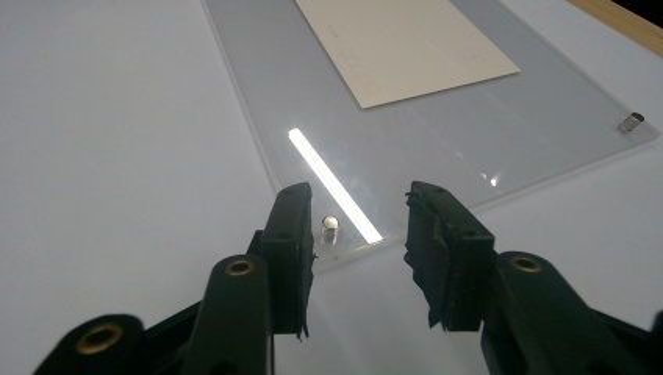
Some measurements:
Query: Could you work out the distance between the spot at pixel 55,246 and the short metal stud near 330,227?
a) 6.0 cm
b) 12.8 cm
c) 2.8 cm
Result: b) 12.8 cm
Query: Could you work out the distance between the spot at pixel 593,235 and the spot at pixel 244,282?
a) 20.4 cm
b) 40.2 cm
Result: a) 20.4 cm
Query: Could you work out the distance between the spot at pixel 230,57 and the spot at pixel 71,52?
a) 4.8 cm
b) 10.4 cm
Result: b) 10.4 cm
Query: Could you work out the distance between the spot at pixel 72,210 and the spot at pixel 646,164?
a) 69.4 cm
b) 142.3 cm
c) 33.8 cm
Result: c) 33.8 cm
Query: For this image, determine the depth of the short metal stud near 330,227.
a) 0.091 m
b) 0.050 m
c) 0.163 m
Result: c) 0.163 m
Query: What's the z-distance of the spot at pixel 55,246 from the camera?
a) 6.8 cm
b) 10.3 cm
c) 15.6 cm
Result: c) 15.6 cm
